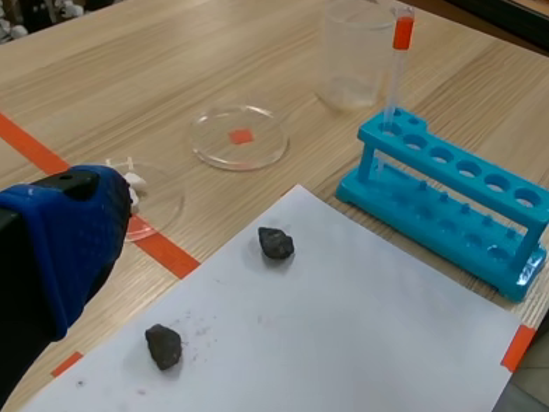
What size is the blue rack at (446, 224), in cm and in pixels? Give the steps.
Physical span ≈ 15.9 cm
Edges: (363, 151), (545, 254)
Span in pixels = sqrt((545 - 363)^2 + (254 - 151)^2) = 209 px
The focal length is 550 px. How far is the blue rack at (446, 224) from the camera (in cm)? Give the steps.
Depth = focal length * physical span / span in pixels = 550 * 15.9 / 209 = 41.8 cm
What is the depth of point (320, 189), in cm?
46.8
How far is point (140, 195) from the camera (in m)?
0.444
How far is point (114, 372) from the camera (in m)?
0.329
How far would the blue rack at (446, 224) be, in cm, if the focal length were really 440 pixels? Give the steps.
Depth = focal length * physical span / span in pixels = 440 * 15.9 / 209 = 33.5 cm
